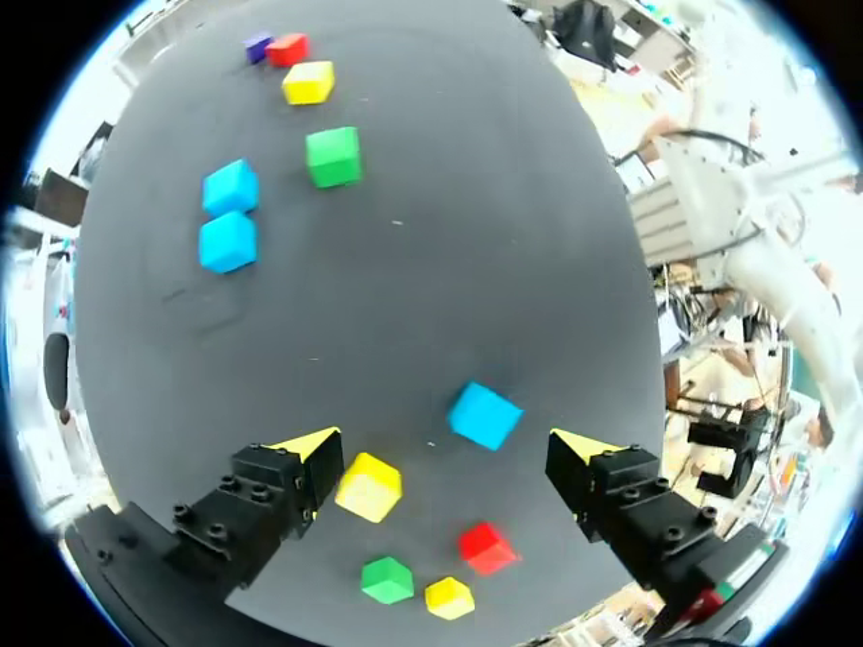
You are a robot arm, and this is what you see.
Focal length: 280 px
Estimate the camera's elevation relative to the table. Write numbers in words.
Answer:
eighteen centimetres
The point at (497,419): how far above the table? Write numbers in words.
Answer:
three centimetres
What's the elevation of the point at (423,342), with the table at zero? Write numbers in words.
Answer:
zero centimetres
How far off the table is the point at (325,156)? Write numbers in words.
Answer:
three centimetres
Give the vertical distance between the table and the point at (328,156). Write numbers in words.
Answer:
three centimetres
